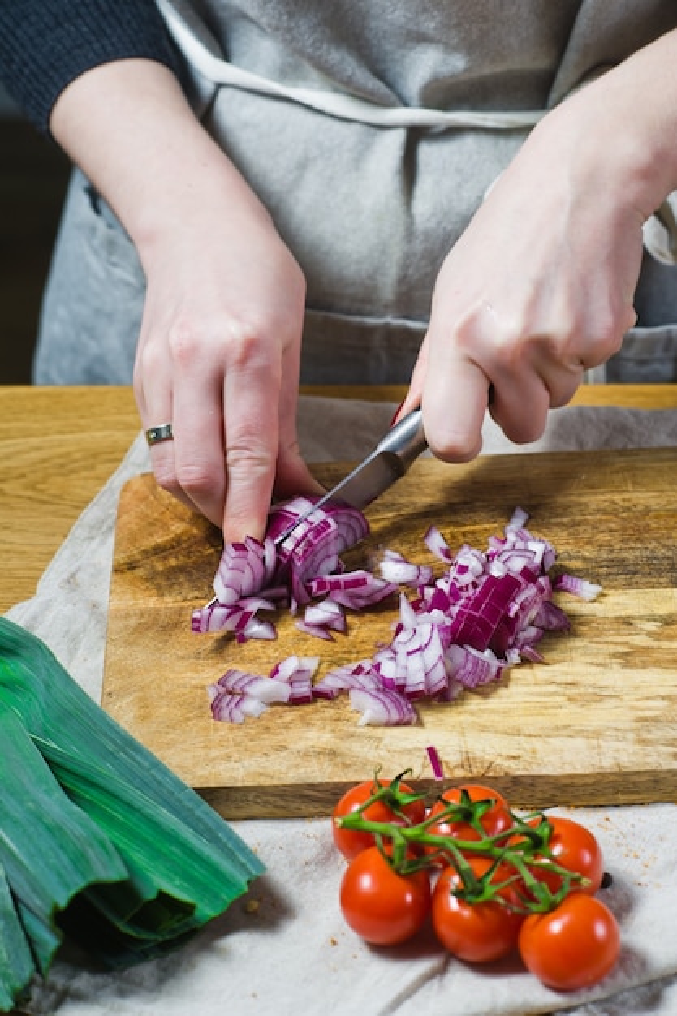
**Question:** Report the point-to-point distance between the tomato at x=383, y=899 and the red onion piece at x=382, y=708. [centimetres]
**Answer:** Approximately 15.1 cm.

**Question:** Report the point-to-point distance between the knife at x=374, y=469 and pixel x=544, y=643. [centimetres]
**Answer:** Approximately 17.3 cm.

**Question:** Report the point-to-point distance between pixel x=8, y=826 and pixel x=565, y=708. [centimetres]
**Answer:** Approximately 32.2 cm.

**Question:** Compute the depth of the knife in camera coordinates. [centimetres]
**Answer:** Approximately 122.8 cm.

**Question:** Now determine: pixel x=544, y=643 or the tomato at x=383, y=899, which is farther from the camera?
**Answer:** Pixel x=544, y=643.

